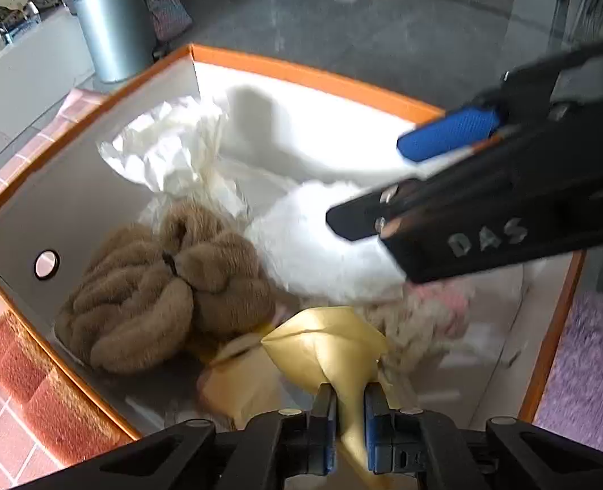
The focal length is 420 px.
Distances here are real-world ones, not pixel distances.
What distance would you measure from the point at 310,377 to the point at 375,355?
0.024 metres

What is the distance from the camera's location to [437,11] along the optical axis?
1.556m

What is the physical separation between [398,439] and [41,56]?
1.589 meters

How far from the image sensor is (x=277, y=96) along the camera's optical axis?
0.284 meters

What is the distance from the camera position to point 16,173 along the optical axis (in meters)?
0.388

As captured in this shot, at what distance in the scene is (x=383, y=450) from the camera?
0.092 meters

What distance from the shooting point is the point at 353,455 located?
0.116m

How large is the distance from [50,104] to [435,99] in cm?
130.1

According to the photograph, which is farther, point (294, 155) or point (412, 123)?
point (294, 155)

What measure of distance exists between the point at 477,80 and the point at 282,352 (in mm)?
1315

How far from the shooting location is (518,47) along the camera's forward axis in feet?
4.518

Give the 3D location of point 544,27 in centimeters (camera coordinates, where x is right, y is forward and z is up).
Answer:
(107.5, 154.4, 106.1)

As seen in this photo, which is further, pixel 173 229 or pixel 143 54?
pixel 143 54

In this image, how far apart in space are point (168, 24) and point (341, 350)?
165.7 cm

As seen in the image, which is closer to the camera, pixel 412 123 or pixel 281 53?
pixel 412 123

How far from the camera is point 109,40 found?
3.959ft

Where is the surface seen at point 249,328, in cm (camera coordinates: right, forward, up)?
(-2.7, 20.9, -4.1)

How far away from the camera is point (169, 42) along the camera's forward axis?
145.5cm

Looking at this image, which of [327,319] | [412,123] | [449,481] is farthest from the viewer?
[412,123]

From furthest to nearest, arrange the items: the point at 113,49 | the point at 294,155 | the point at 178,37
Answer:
1. the point at 178,37
2. the point at 113,49
3. the point at 294,155

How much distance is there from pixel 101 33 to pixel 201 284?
1.379 m

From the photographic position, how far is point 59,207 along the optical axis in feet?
0.802

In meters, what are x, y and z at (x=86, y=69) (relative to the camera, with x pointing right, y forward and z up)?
(-0.820, 1.345, 0.671)
